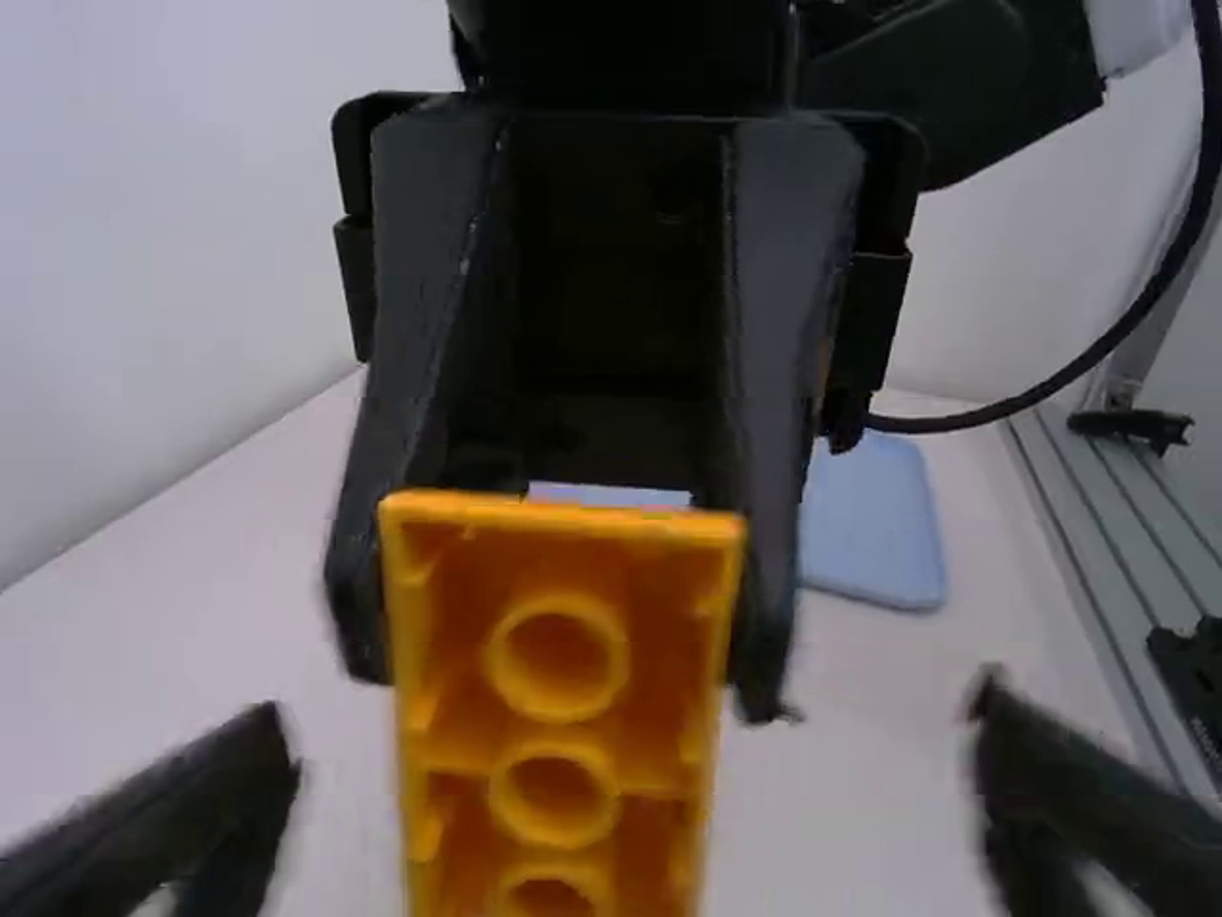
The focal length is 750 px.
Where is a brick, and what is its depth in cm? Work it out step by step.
Location: (554, 719)
Edges: (396, 703), (720, 703)
Span in pixels = 720 - 396 = 324 px
Physical span ≈ 3.0 cm
Distance from the camera = focal length * physical span / span in pixels = 750 * 3.0 / 324 = 6.9 cm
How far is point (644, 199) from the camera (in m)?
0.119
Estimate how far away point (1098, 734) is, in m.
0.445
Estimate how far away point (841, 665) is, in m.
0.472
